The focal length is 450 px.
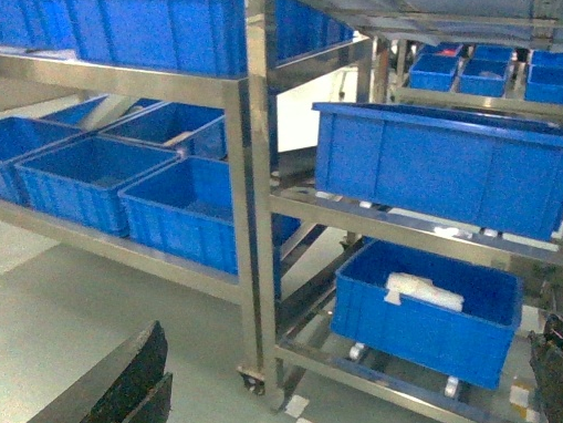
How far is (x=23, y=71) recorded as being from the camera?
3.910 feet

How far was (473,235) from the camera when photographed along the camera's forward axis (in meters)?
0.735

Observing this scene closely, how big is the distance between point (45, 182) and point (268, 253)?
84.2 centimetres

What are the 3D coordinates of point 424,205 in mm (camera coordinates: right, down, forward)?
(259, -11, 797)

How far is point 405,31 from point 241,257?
686 millimetres

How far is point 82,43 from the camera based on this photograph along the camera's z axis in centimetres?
108.6

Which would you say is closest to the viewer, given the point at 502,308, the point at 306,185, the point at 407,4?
the point at 407,4

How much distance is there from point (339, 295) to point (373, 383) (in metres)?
0.223

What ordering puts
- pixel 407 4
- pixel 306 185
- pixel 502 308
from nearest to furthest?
1. pixel 407 4
2. pixel 306 185
3. pixel 502 308

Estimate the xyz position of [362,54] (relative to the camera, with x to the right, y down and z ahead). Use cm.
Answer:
(25.0, -48.2, 138.9)

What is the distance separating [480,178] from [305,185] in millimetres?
356

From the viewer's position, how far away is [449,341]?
965mm

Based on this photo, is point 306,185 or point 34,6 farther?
point 34,6

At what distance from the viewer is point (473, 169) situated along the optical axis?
2.401 ft

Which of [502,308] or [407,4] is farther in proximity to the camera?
[502,308]

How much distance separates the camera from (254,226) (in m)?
1.009

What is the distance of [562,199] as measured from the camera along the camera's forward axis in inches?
26.88

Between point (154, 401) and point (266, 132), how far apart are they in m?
0.773

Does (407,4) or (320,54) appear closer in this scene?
(407,4)

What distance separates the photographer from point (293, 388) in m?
1.296

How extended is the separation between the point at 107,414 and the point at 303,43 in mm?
1172

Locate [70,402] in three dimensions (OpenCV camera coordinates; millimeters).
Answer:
(-35, 32, 75)

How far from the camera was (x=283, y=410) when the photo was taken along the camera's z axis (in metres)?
1.230
